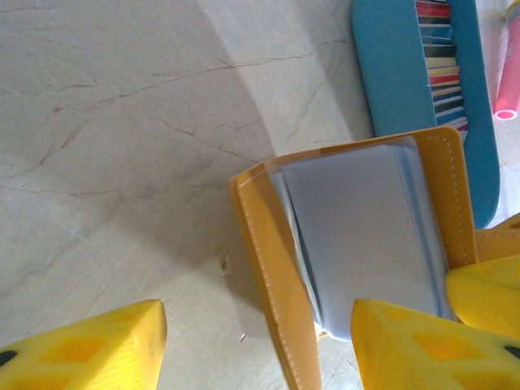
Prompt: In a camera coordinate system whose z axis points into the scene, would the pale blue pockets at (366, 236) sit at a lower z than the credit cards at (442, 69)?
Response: yes

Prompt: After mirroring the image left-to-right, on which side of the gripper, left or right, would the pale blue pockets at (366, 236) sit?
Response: left

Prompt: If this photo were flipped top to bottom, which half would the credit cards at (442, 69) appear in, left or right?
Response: right

